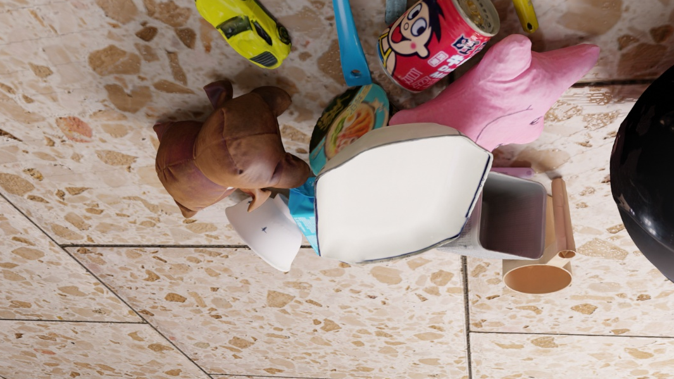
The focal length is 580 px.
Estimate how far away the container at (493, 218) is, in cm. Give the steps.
Opposite edges: (437, 248), (544, 248)
Real size ~ 12.8 cm
Size in the image = 544 - 437 = 107 px
Depth = focal length * real size / size in the image = 580 * 12.8 / 107 = 69.4 cm
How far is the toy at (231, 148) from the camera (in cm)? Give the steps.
Opposite edges: (155, 164), (308, 165)
Real size ~ 16.8 cm
Size in the image = sqrt((308 - 155)**2 + (165 - 164)**2) = 153 px
Depth = focal length * real size / size in the image = 580 * 16.8 / 153 = 63.7 cm
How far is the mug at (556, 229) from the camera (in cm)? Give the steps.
Opposite edges: (565, 183), (504, 283)
Real size ~ 14.6 cm
Size in the image = sqrt((565 - 504)**2 + (283 - 183)**2) = 117 px
Depth = focal length * real size / size in the image = 580 * 14.6 / 117 = 72.4 cm
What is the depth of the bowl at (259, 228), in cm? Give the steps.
Opposite edges: (240, 201), (289, 270)
Real size ~ 11.3 cm
Size in the image = sqrt((289 - 240)**2 + (270 - 201)**2) = 85 px
Depth = focal length * real size / size in the image = 580 * 11.3 / 85 = 77.1 cm
